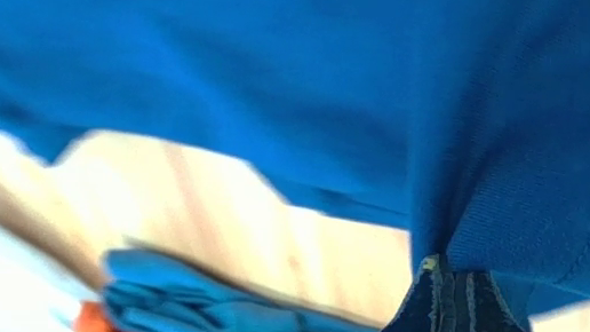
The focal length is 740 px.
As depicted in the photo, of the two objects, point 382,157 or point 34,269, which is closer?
point 382,157

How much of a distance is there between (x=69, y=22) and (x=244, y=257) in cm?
14.8

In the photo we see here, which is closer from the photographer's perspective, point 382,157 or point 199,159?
point 382,157

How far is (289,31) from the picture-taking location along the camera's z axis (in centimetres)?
24.8

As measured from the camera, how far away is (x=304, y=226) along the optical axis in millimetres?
342

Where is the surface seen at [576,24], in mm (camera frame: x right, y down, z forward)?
(69, -35, 175)

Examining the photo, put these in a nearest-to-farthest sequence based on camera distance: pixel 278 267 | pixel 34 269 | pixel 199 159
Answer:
pixel 199 159, pixel 278 267, pixel 34 269

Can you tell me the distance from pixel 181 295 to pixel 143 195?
62 mm

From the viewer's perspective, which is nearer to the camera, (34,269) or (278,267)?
(278,267)

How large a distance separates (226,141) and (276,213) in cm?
6.9

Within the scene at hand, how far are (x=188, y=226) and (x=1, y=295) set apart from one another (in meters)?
0.188

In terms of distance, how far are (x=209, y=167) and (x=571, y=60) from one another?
211 mm

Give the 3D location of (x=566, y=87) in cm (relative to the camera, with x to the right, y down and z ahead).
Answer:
(6.8, -2.0, 17.7)

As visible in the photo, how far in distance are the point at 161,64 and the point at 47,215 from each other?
0.272 meters

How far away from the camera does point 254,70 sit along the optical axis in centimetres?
26.5

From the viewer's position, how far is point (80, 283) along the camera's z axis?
22.61 inches

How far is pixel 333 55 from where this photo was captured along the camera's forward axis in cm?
24.4

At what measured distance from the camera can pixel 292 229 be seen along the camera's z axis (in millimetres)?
349

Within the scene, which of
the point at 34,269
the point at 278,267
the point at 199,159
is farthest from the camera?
the point at 34,269

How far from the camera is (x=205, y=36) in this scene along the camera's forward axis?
0.270m

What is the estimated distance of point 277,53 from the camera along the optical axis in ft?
0.840

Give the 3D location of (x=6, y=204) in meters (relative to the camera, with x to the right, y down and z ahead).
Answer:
(-0.192, 0.027, 0.563)

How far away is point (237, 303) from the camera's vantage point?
0.405 m
